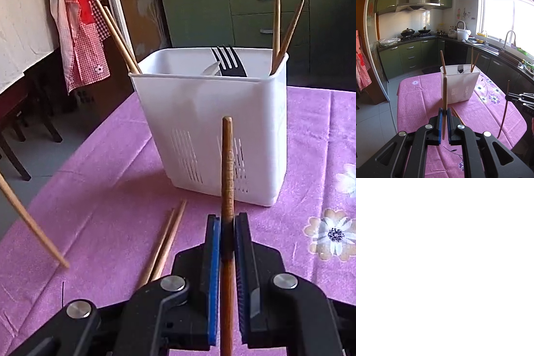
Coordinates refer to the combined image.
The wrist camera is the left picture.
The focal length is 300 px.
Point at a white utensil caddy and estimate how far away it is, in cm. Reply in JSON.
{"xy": [210, 130], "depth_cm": 27.4}
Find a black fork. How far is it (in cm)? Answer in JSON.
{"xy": [231, 61], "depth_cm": 28.3}
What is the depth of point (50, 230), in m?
0.34
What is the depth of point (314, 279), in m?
0.25
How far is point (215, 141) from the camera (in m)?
0.28
